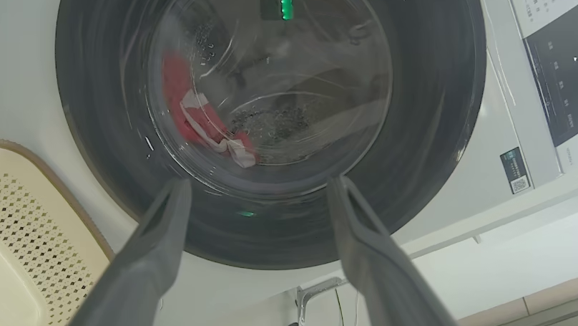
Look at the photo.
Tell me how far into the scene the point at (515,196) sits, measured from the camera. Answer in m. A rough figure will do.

0.45 meters

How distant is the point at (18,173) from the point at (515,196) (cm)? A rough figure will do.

60 centimeters

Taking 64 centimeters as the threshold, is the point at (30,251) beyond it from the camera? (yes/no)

no

